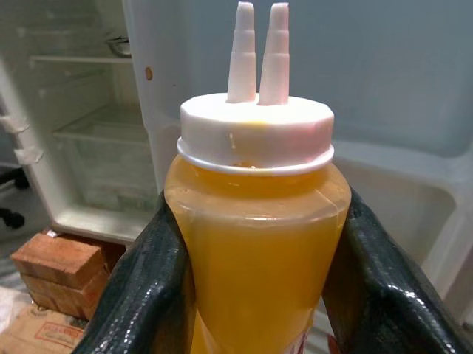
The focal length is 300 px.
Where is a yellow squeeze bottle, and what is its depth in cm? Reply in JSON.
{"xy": [256, 195], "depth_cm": 6.0}
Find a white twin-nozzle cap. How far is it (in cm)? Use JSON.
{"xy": [244, 132], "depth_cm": 5.7}
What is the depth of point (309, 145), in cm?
6.0
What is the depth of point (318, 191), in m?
0.064
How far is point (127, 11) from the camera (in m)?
0.317
